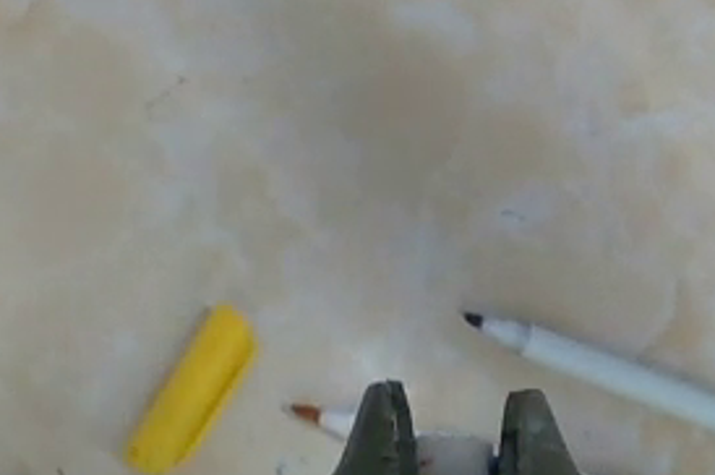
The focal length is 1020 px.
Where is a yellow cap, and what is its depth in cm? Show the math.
Pixel: (217, 361)
Opposite edges: (145, 473), (243, 316)
Size in the image = sqrt((243 - 145)**2 + (473 - 316)**2) = 185 px
Physical size ~ 4.1 cm
Distance from the camera = focal length * physical size / size in the image = 1020 * 4.1 / 185 = 22.6 cm
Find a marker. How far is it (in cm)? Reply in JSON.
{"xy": [536, 343], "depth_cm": 26.5}
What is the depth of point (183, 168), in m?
0.249
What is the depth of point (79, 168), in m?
0.241
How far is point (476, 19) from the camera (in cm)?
28.1
